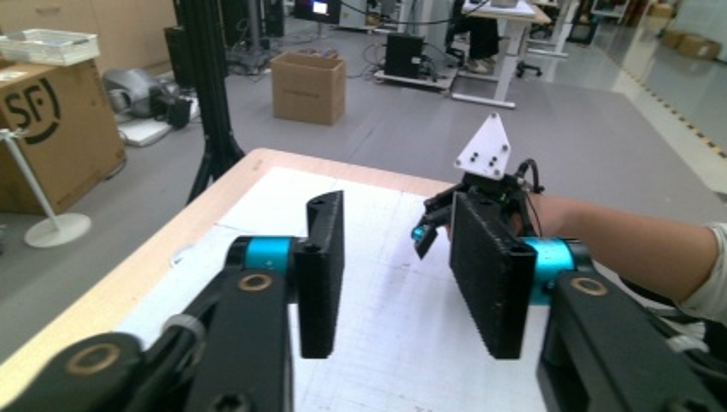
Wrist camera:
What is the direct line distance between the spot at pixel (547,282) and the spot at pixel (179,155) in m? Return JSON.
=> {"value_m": 2.22}
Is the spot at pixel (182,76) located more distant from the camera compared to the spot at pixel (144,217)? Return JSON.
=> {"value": true}
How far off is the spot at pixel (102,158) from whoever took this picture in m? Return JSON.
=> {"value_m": 1.75}
